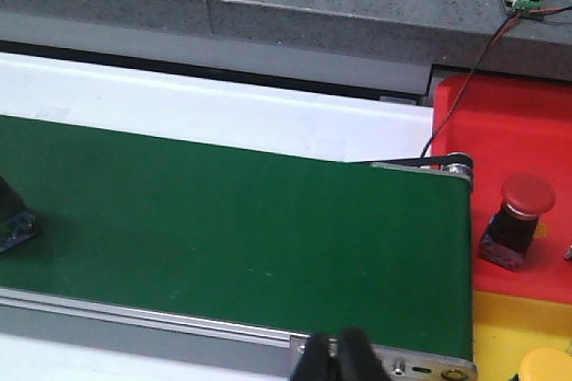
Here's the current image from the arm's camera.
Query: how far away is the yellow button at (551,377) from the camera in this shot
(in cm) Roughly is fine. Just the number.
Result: 30
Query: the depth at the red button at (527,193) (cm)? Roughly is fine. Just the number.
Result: 39
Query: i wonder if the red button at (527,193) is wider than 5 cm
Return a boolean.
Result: false
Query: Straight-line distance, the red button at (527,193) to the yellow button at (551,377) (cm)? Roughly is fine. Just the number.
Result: 14
